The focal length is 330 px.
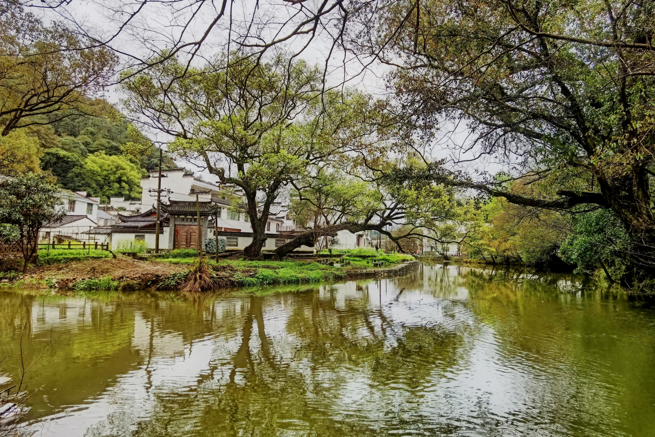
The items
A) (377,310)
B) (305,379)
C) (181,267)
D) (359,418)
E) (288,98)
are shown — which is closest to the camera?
(359,418)

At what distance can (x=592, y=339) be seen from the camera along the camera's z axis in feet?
21.3

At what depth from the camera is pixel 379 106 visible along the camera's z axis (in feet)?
19.7

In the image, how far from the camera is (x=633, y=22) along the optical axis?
13.9 feet

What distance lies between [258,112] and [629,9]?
16650 mm

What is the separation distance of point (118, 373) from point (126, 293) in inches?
313

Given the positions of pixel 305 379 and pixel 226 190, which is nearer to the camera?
pixel 305 379

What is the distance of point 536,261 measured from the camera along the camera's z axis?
2305 centimetres

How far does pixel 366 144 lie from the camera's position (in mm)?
11195

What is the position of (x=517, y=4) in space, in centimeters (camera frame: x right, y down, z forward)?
(244, -275, 425)

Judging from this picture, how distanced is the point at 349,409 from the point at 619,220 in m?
8.20

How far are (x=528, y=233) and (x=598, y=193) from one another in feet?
45.2

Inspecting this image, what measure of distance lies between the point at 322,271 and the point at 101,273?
32.8 feet

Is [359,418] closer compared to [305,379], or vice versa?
[359,418]

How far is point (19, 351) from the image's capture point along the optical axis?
520 centimetres

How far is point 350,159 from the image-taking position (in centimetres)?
1506

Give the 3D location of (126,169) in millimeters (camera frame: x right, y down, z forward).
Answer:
(-25426, -6251, 41875)

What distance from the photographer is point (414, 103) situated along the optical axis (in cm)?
394

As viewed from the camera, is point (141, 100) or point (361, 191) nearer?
point (141, 100)

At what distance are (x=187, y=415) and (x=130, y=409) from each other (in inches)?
25.4

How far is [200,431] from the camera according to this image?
3080mm

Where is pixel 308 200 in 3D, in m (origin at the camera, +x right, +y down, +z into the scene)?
(-1.30, -1.21, 22.97)

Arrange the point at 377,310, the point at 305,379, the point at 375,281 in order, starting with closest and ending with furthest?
1. the point at 305,379
2. the point at 377,310
3. the point at 375,281
